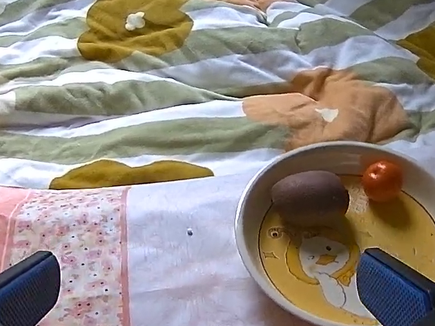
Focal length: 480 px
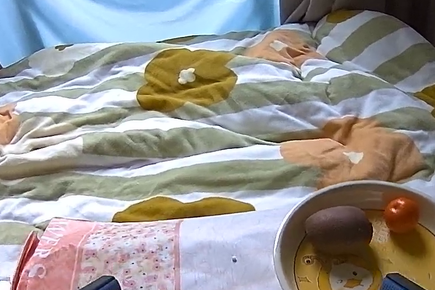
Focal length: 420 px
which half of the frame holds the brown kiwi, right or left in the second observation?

Right.

